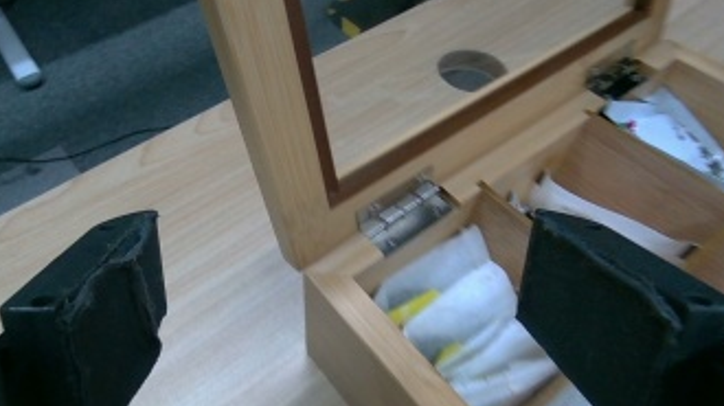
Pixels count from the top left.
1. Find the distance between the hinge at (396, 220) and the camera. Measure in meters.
Somewhere near 0.178 meters.
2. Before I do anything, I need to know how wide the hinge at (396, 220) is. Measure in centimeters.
1.7 centimeters or so.
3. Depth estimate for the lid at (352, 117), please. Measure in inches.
Looks like 12.5 inches.
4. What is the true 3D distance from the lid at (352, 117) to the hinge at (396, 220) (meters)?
roughly 0.160 meters
